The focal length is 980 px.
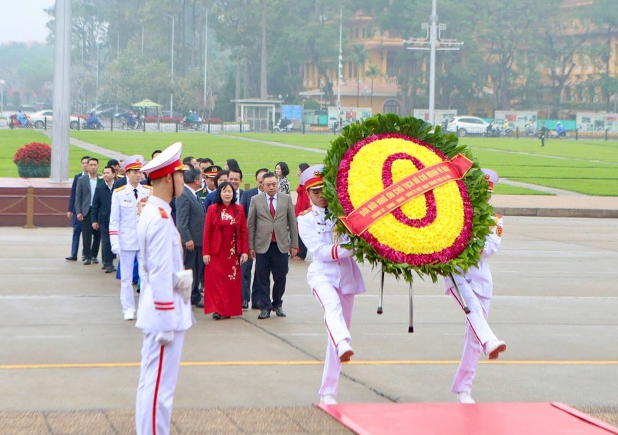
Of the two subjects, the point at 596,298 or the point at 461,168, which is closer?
the point at 461,168

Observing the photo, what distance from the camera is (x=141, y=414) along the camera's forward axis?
17.4 ft

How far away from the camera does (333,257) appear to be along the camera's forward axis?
654 centimetres

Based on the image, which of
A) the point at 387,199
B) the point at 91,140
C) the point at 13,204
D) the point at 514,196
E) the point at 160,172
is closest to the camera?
the point at 160,172

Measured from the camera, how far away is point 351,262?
6.75 meters

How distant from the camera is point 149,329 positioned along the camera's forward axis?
209 inches

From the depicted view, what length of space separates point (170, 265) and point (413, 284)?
780 cm

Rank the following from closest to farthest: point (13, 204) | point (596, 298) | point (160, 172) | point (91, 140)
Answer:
point (160, 172), point (596, 298), point (13, 204), point (91, 140)

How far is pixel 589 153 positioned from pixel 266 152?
67.3ft

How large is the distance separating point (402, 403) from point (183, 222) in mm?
4607

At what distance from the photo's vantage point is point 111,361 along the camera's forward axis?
8070mm

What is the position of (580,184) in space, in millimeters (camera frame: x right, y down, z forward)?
(9117, -1114, 33094)

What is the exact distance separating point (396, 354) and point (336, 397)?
1695 mm

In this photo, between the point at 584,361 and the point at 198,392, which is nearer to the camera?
the point at 198,392

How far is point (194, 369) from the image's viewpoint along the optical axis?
25.5ft

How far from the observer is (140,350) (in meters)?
8.55

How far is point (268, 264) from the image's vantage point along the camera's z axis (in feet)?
34.6

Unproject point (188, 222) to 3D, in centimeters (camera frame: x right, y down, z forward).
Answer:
(-131, 6, 1077)

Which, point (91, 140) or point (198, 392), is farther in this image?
point (91, 140)

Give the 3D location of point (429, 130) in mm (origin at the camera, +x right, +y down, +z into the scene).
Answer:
(829, -599, 6766)

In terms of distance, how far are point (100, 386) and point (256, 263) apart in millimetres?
3597

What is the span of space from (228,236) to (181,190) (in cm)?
479

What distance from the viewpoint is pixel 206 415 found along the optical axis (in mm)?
6379
